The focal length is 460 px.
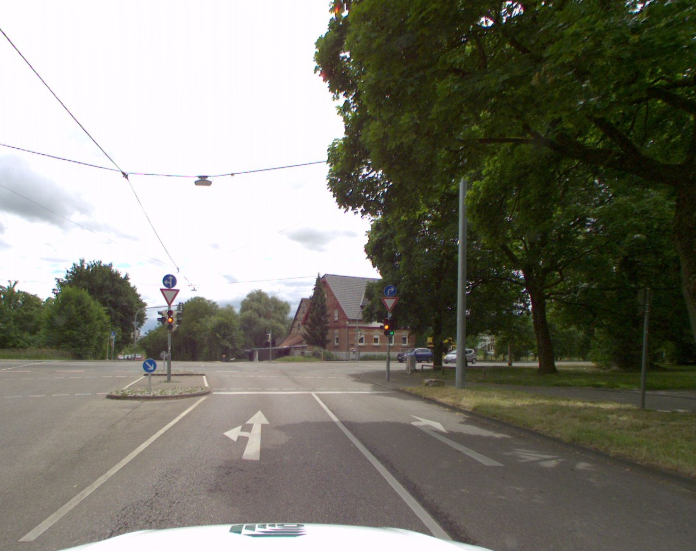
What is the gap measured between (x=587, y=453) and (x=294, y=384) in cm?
1304

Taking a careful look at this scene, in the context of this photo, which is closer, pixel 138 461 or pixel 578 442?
pixel 138 461

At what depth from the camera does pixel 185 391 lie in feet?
43.1

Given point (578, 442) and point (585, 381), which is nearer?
point (578, 442)

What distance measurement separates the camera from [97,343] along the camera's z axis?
1814 inches

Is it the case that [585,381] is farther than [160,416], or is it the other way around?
[585,381]

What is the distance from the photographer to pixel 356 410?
37.2ft

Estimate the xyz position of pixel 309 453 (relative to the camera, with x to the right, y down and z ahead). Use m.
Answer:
(-0.57, 2.52, 6.33)

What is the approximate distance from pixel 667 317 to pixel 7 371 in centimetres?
3607

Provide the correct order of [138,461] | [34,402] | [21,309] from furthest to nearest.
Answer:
[21,309] > [34,402] > [138,461]

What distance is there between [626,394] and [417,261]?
951cm

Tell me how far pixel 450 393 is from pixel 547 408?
365cm

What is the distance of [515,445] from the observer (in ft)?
25.4

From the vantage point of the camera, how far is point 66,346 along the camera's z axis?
126ft

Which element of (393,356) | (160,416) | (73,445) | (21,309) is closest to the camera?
(73,445)

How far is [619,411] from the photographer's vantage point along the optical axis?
1079cm

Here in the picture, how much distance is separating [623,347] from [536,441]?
2501 centimetres

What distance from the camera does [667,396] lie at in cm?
1492

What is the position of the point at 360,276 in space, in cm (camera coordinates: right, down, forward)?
(107, 35, 6152)

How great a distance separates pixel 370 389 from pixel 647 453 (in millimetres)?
11945

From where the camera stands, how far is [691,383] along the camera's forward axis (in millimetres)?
19726

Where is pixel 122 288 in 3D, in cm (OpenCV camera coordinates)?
(-3194, 149, 6036)

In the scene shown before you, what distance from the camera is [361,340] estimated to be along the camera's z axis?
5510 cm
